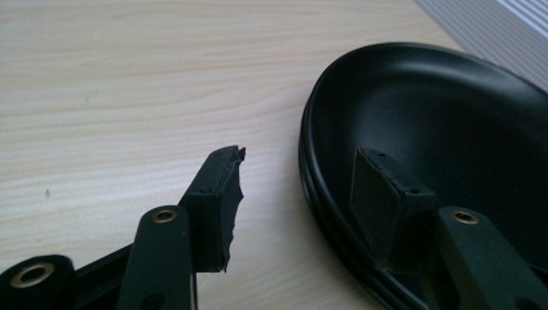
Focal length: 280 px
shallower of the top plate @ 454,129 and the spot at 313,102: the spot at 313,102
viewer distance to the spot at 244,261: 16.4 centimetres
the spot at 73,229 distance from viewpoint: 16.0 centimetres
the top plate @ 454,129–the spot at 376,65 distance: 7.8 centimetres
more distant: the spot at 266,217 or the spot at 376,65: the spot at 376,65
